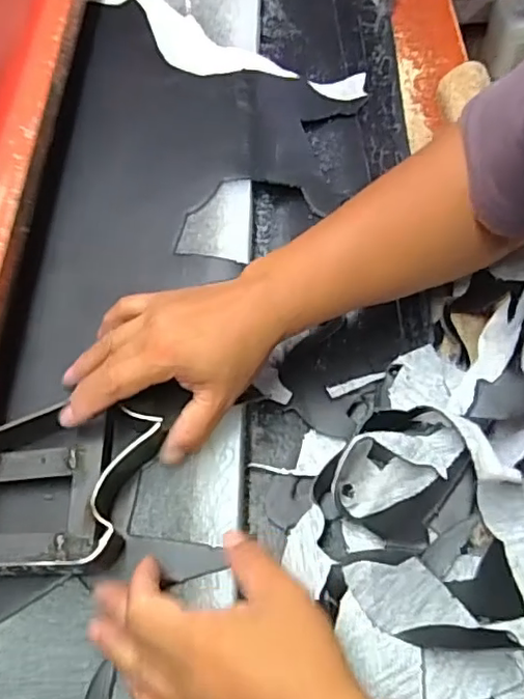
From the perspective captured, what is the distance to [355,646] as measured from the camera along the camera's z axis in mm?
358

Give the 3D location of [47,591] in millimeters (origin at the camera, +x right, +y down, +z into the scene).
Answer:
(-133, 149, 384)

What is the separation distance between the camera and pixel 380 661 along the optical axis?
353mm

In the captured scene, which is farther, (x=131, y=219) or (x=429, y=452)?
(x=131, y=219)

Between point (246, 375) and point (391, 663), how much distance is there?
18.3 centimetres

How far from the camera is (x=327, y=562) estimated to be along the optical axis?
39.7cm

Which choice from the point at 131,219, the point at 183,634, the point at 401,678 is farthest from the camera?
the point at 131,219

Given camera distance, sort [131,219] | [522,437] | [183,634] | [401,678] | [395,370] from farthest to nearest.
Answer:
[131,219], [395,370], [522,437], [401,678], [183,634]

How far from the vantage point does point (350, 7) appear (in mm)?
669

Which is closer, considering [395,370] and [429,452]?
[429,452]

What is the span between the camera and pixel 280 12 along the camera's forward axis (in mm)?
707

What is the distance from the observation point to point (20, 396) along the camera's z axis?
0.46m

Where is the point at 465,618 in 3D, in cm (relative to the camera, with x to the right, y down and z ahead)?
(11.6, 15.3, 36.0)

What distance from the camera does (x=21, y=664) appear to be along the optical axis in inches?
14.43

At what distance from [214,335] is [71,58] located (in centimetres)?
33.5

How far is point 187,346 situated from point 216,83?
0.33 metres

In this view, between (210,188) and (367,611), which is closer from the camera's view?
(367,611)

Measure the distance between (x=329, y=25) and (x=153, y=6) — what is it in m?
0.20

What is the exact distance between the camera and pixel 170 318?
40.2cm

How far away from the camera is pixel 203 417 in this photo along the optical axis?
399mm

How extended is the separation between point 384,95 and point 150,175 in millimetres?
242

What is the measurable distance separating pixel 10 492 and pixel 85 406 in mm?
82

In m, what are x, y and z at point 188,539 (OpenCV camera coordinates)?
(-0.047, 0.120, 0.394)
